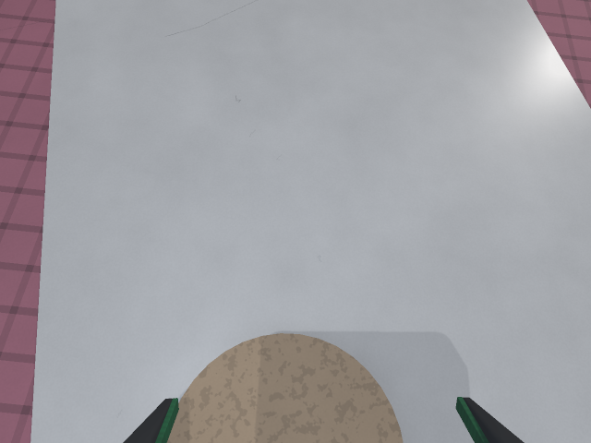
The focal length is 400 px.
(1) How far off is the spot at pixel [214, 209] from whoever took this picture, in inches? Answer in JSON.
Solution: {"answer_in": 7.2}
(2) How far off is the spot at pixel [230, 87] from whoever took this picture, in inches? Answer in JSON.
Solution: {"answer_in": 8.3}
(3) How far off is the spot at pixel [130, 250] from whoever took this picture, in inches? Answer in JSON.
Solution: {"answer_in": 6.8}
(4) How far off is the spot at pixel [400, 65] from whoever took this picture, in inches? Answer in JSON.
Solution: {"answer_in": 8.8}
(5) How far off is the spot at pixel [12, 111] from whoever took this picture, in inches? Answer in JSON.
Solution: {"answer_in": 7.8}
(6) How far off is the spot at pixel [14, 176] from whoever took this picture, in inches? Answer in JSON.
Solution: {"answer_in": 7.2}
